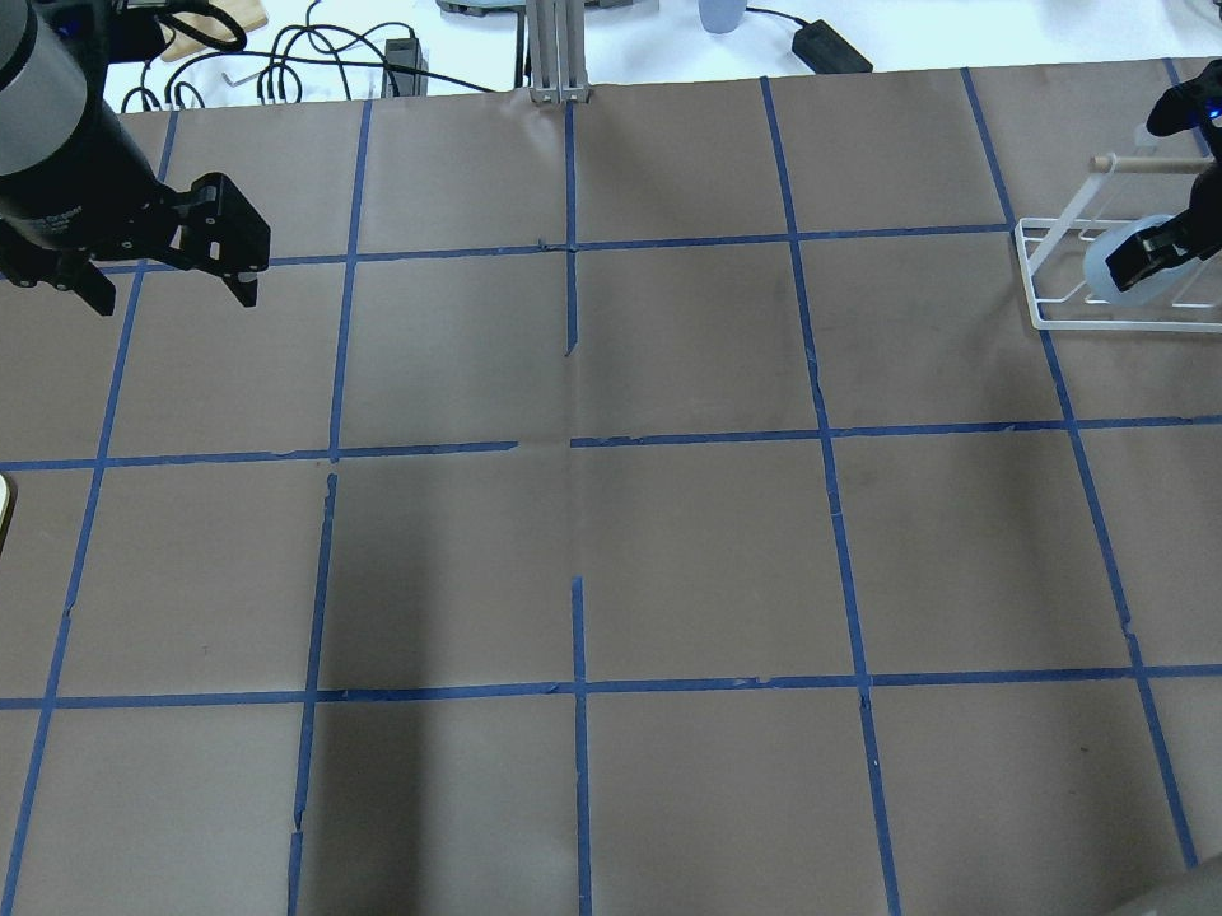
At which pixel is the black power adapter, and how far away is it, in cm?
(817, 45), 116.4 cm
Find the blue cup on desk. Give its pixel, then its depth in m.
(721, 17), 1.191 m
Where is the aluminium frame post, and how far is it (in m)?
(558, 34), 0.977 m
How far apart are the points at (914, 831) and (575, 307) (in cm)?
58.3
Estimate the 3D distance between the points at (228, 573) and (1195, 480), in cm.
91.6
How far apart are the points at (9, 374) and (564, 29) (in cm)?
70.4
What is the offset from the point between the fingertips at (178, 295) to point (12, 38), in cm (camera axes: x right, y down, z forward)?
2.4, -6.3, -21.3
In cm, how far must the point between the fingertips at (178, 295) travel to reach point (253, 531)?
35.3
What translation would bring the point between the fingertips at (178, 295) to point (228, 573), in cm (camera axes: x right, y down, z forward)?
-7.2, 21.3, 28.3
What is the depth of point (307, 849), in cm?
74.2
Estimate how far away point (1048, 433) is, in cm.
86.4
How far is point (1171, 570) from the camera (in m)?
0.799
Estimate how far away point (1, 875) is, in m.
0.745
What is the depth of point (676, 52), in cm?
120.5
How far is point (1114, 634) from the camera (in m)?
0.779
